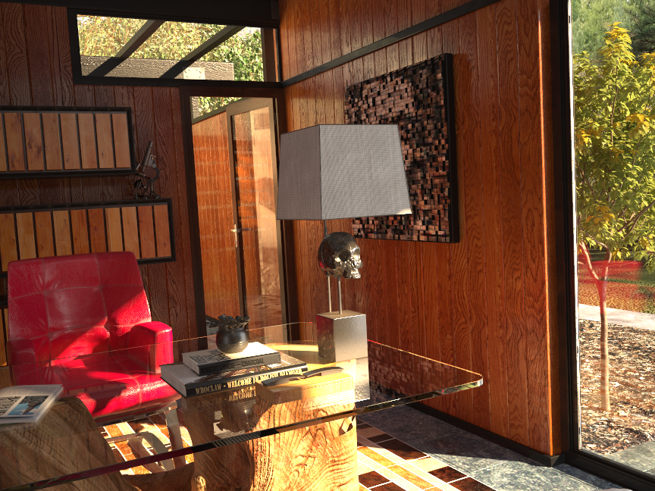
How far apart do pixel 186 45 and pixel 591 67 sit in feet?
9.02

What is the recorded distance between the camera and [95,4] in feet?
13.5

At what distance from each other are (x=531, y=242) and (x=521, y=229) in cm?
7

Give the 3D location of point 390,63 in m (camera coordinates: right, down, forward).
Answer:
(0.33, -0.96, 3.56)

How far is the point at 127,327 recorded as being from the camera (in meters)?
3.06

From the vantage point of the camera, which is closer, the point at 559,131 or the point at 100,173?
the point at 559,131

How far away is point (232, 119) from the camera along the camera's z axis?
17.1ft

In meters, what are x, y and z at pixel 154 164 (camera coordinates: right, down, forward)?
(-1.06, -0.49, 4.10)

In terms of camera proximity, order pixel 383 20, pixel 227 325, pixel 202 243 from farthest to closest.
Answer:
pixel 202 243
pixel 383 20
pixel 227 325

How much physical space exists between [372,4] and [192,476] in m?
2.62

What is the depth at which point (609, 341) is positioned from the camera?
8.42 ft

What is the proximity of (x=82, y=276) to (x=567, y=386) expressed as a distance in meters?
2.20

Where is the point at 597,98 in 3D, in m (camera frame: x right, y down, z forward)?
(1.01, -0.55, 2.53)

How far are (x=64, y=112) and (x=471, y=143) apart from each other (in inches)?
89.3

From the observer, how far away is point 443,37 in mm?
3156

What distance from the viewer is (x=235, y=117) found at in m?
5.18

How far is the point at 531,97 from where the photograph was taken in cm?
271

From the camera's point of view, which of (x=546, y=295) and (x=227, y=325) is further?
(x=546, y=295)

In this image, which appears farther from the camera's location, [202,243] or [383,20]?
[202,243]

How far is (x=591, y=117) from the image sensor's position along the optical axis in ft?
8.40

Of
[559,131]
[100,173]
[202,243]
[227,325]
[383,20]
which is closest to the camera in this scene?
[227,325]

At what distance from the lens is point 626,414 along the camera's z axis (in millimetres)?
2526

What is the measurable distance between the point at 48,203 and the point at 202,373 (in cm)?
259
